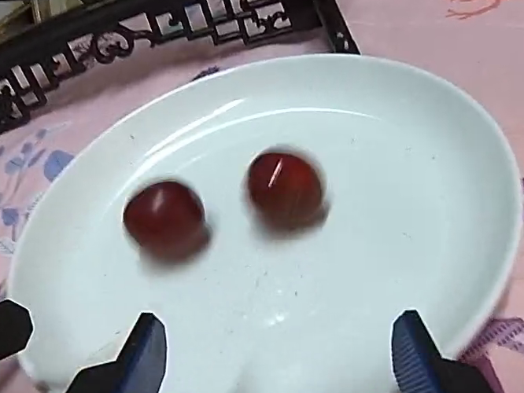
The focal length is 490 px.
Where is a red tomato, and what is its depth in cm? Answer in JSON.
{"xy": [164, 216], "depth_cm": 22.3}
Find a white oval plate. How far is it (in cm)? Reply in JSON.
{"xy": [278, 326], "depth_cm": 20.1}
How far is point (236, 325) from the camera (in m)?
0.206
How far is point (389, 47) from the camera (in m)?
0.361
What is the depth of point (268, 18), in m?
0.393
